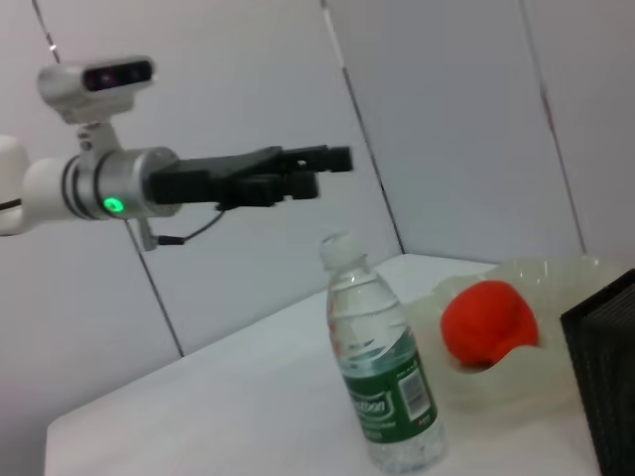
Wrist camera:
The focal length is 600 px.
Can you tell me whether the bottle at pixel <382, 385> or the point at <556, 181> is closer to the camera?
The bottle at pixel <382, 385>
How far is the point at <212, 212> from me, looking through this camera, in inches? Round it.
35 in
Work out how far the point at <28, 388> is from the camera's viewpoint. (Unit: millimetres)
798 mm
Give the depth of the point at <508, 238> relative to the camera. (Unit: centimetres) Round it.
76 cm
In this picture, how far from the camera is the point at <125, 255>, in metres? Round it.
0.84 m
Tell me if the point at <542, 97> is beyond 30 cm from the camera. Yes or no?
Yes
